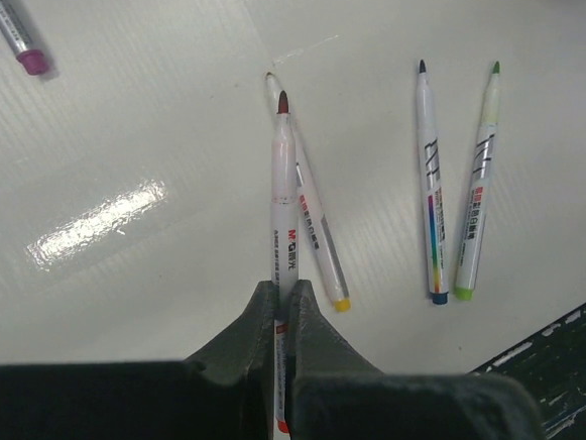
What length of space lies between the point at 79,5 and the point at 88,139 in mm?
60

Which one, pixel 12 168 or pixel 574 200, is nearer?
pixel 12 168

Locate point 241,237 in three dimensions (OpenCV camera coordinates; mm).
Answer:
(-27, 9, 208)

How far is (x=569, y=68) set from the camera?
22.0cm

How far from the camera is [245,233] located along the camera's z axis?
207mm

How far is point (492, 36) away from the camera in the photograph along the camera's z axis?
211mm

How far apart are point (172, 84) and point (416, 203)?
0.142 meters

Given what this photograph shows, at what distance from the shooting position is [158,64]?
190 millimetres

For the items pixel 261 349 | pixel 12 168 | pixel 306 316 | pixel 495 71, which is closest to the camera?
pixel 261 349

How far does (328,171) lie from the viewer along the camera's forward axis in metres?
0.209

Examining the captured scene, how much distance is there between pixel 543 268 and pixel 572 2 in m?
0.155

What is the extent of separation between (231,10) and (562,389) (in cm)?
30.4

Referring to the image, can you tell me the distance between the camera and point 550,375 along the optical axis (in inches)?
9.74

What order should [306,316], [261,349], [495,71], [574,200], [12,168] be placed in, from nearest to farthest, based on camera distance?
[261,349] < [306,316] < [12,168] < [495,71] < [574,200]

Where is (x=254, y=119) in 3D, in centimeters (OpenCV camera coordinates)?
(-1.9, -5.1, 20.0)

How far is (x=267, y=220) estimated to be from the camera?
0.208 metres

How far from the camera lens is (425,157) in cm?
20.9

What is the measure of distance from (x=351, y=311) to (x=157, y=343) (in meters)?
0.107

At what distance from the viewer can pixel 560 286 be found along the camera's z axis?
24.1cm

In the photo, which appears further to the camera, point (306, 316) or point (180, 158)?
point (180, 158)

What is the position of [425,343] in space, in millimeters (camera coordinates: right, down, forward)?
(80, 75, 232)

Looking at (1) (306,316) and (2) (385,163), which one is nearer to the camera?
(1) (306,316)

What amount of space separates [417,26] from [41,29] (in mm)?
182
